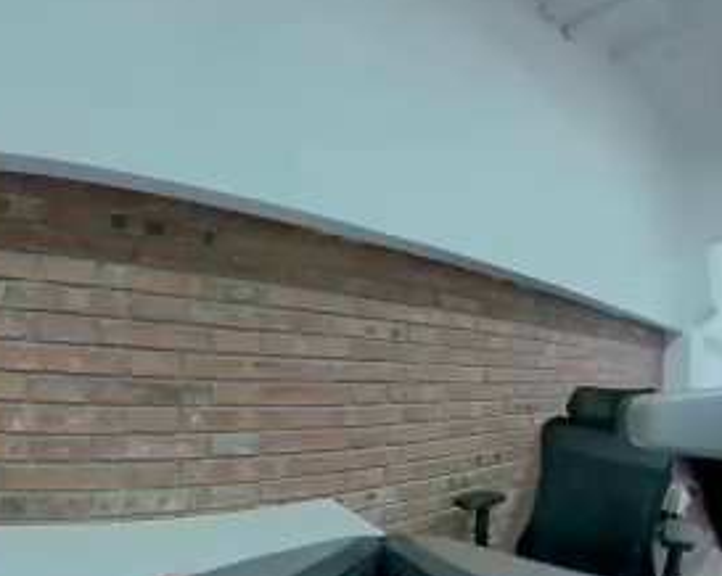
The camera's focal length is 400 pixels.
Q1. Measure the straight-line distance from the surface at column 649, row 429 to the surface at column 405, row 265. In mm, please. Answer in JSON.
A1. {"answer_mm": 1009}

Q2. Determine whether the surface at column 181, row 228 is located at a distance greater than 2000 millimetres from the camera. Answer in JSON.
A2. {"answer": false}

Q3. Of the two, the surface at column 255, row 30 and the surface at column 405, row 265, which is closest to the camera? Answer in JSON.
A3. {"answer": "surface at column 255, row 30"}

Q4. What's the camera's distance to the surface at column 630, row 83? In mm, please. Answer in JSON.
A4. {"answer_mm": 2271}

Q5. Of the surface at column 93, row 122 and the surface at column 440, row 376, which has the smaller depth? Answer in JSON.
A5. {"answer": "surface at column 93, row 122"}

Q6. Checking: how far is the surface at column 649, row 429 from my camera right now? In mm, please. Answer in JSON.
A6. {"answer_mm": 135}

